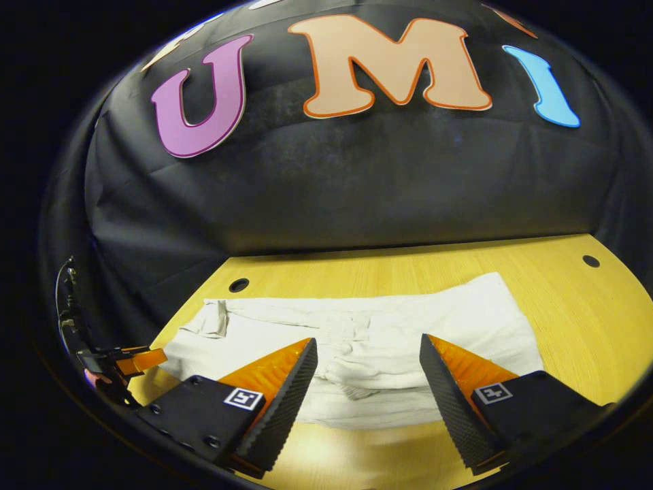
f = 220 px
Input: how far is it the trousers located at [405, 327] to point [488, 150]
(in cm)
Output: Approximately 37.2 cm
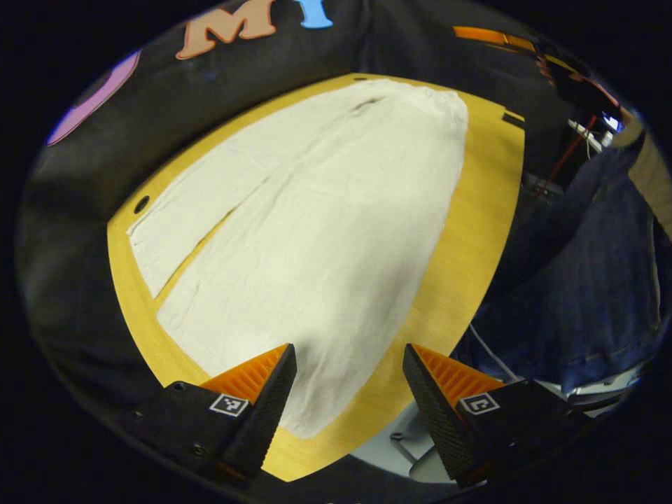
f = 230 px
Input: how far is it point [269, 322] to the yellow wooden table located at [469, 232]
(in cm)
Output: Approximately 21.3 cm
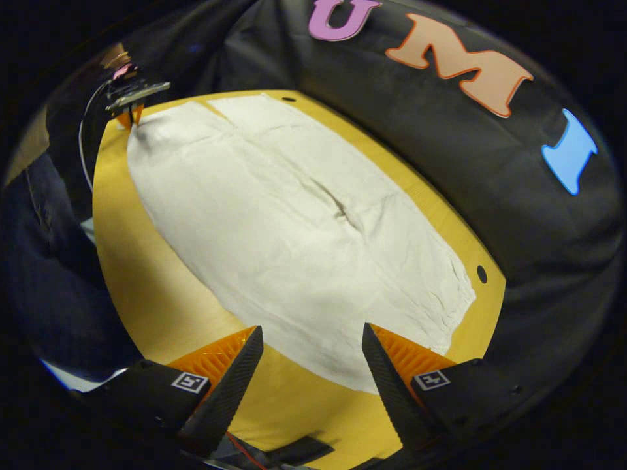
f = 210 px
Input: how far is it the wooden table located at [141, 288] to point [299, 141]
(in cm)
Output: Approximately 40.8 cm
